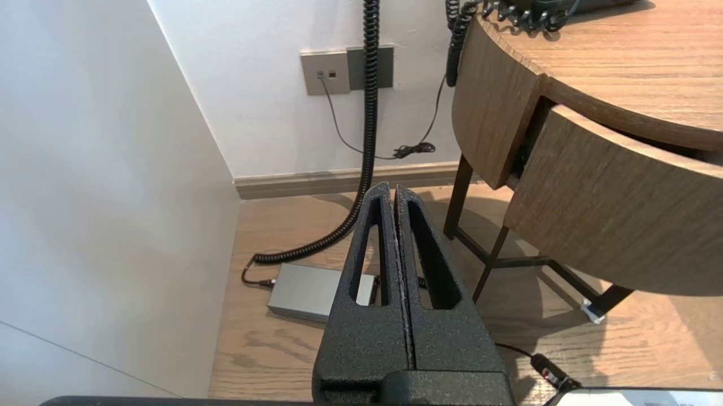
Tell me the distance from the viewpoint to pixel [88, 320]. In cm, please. Somewhere near 39.8cm.
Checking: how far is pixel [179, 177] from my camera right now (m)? Depth: 0.624m.
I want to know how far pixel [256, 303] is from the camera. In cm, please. 76.7cm or so.
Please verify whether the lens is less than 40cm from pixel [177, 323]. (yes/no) No.
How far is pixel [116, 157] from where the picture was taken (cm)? About 46.0cm from the camera.
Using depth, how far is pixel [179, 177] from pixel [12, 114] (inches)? I'd say 11.9in.
